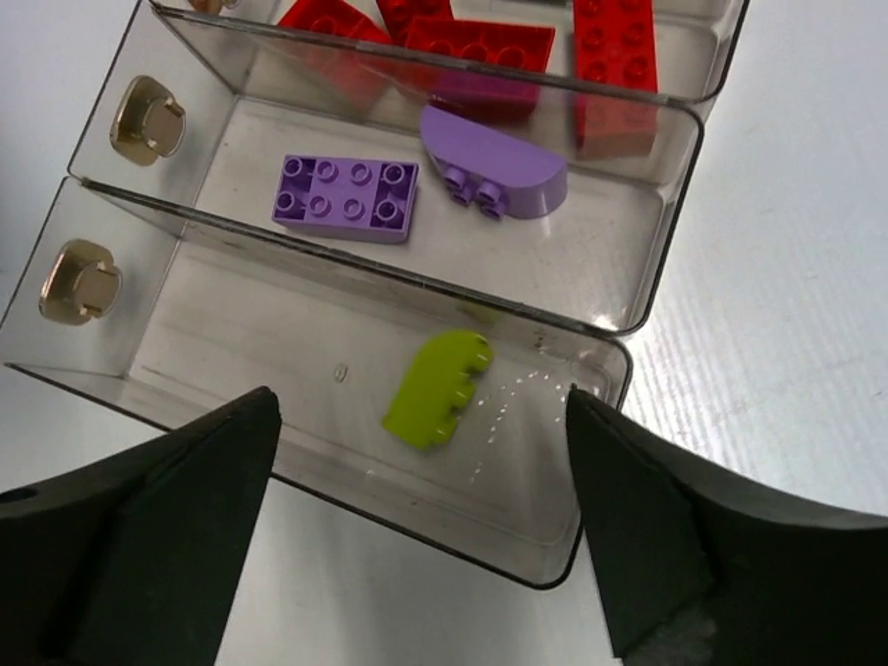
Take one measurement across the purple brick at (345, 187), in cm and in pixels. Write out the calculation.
Real size ≈ 3.4 cm
Edges: (341, 237), (348, 158)
Apparent size = sqrt((348 - 341)^2 + (237 - 158)^2) = 79 px
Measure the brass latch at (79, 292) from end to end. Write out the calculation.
Real size ≈ 3.7 cm
Edges: (64, 323), (102, 247)
Apparent size = sqrt((102 - 64)^2 + (323 - 247)^2) = 85 px
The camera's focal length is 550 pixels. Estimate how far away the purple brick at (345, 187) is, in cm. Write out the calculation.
Distance = focal length * real size / apparent size = 550 * 3.4 / 79 = 23.7 cm
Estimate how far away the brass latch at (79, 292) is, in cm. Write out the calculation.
Distance = focal length * real size / apparent size = 550 * 3.7 / 85 = 23.9 cm
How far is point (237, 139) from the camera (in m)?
0.278
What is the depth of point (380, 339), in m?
0.244
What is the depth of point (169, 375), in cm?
26.4
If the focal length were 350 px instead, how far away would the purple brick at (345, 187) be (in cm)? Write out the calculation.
Distance = focal length * real size / apparent size = 350 * 3.4 / 79 = 15.1 cm
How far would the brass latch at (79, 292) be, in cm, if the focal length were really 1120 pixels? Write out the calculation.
Distance = focal length * real size / apparent size = 1120 * 3.7 / 85 = 48.8 cm
